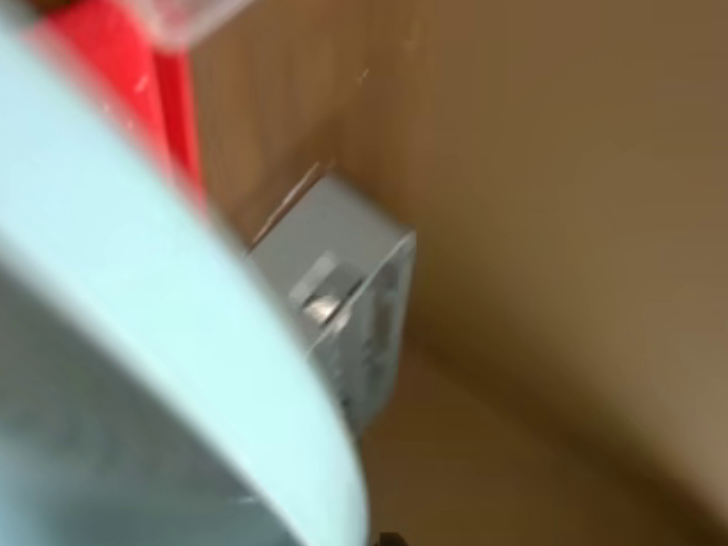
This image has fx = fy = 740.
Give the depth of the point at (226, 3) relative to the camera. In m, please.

0.271 m.

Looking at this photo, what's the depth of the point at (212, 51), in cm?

45.7 cm.

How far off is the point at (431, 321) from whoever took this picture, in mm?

1117 mm.

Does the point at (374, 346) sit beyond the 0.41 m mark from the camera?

Yep.

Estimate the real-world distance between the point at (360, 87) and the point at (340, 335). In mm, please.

219 mm.

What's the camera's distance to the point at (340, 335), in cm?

65.5 cm.

